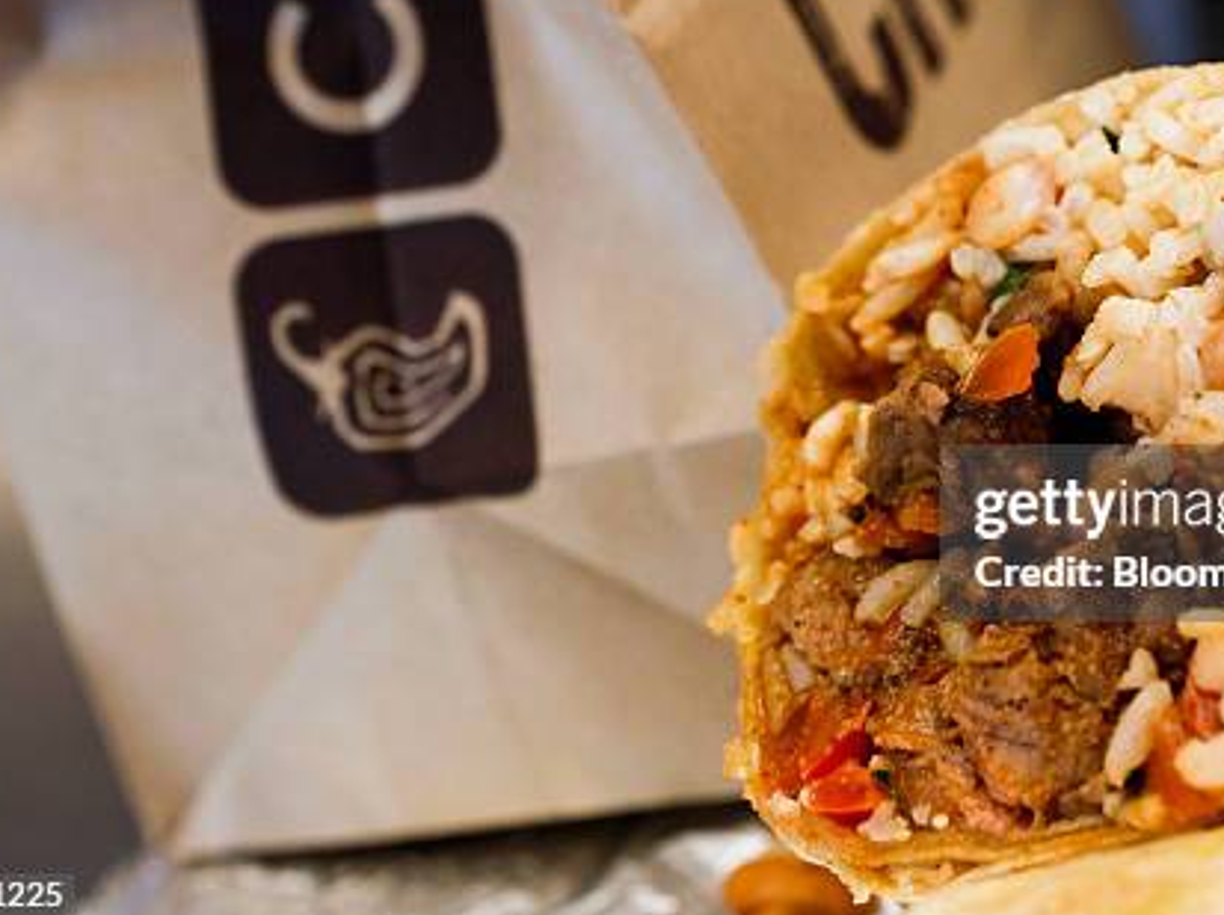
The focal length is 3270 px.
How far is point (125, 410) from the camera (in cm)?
37.0
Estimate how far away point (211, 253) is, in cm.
36.3
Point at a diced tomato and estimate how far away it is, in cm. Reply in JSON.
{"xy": [1172, 780], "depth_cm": 28.5}
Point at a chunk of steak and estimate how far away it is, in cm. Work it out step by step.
Pixel: (1041, 709)
Edge pixels: (991, 795), (1092, 626)
Size in pixels = √((1092 − 991)² + (795 − 626)²) = 197 px
Physical size ≈ 1.8 cm
Depth = focal length × physical size ÷ size in pixels = 3270 × 1.8 ÷ 197 = 29.9 cm
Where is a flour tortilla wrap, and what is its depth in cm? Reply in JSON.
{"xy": [1136, 333], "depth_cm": 29.6}
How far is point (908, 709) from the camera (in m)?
0.30
